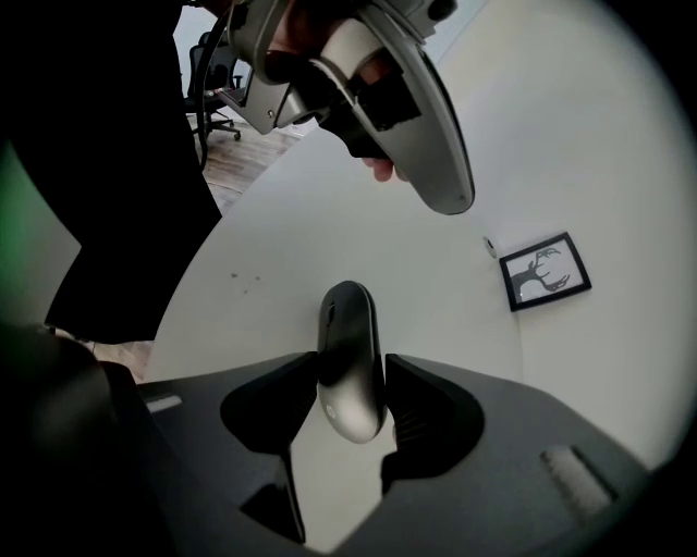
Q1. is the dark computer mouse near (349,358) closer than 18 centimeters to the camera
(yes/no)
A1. Yes.

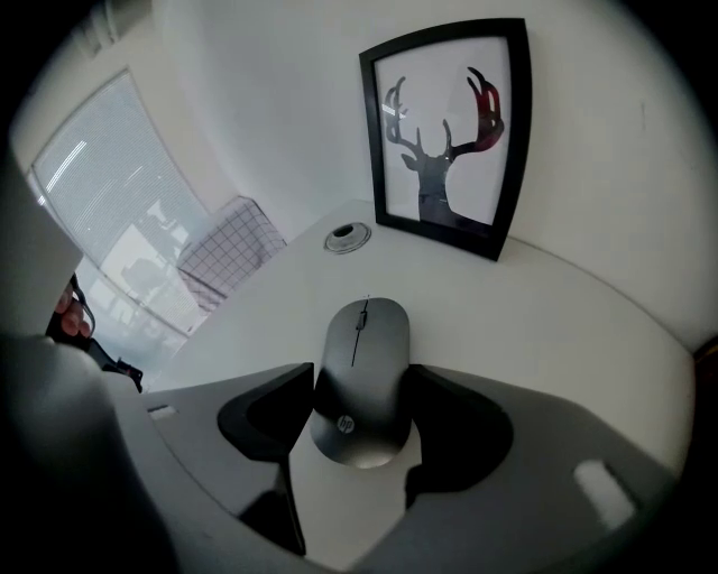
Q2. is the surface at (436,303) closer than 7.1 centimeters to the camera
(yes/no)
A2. No.

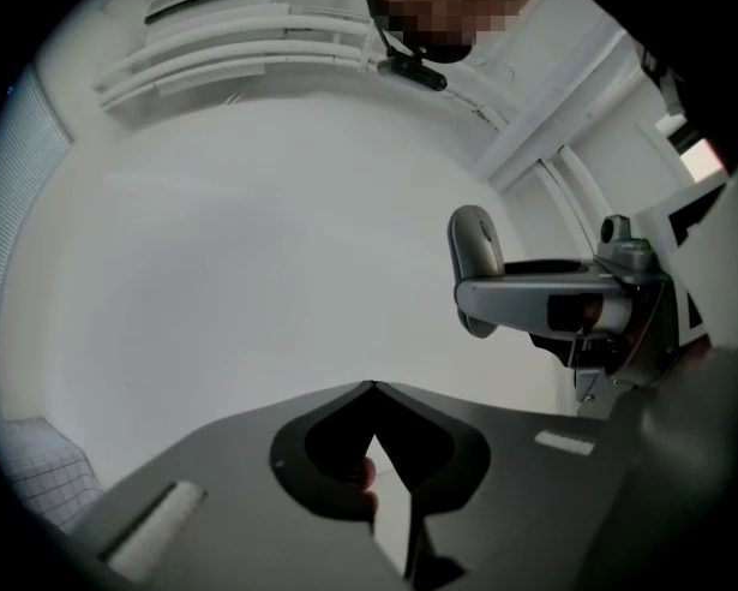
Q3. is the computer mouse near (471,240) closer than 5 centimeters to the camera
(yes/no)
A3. No.

